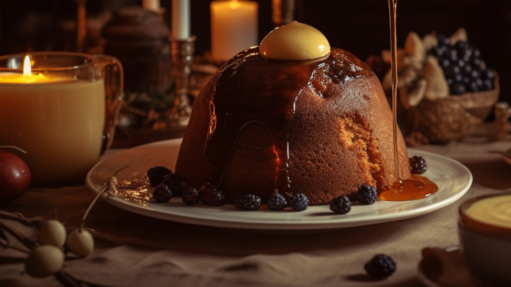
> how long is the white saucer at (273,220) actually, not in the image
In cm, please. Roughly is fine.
Approximately 28 cm.
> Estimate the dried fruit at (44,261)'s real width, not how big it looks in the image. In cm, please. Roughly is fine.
Approximately 2 cm.
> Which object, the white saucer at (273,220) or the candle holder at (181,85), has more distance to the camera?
The candle holder.
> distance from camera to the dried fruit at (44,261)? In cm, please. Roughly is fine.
Approximately 74 cm.
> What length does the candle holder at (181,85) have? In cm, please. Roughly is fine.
Approximately 9 cm.
